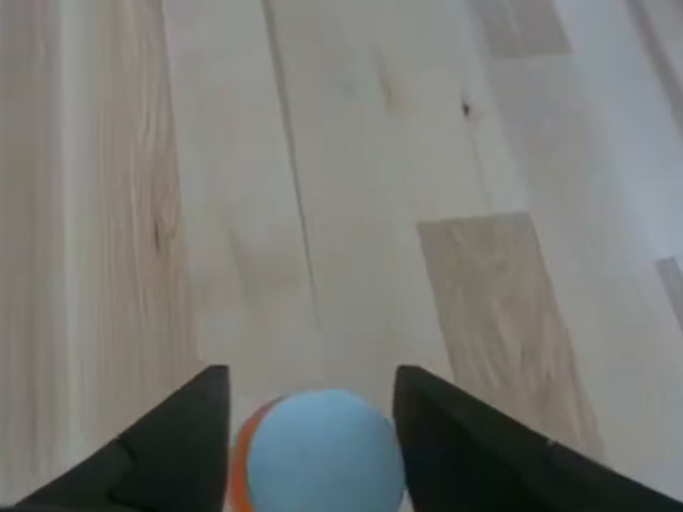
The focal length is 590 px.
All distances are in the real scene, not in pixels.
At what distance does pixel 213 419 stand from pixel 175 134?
6.76 inches

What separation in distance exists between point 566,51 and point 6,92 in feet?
0.790

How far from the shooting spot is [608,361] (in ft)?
0.722

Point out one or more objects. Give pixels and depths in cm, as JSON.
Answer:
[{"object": "white cap", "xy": [319, 473], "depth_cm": 9.3}]

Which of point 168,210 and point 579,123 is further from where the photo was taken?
point 579,123

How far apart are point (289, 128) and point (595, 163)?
0.414 feet

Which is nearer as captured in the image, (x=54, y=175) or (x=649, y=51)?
(x=54, y=175)

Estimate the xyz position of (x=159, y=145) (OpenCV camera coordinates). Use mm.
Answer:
(-72, -44, 225)

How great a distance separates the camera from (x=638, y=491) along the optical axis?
0.217ft

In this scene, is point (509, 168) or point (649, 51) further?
point (649, 51)

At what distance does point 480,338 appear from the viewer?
0.707 ft

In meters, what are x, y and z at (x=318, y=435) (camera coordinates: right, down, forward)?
(-0.004, 0.030, 0.096)

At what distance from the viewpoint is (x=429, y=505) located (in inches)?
3.53

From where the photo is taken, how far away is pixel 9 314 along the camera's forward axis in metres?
0.190

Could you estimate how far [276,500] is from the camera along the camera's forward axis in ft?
0.295

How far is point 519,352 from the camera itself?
0.216 metres

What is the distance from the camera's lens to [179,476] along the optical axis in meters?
0.062

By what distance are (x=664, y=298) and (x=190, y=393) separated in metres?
0.207
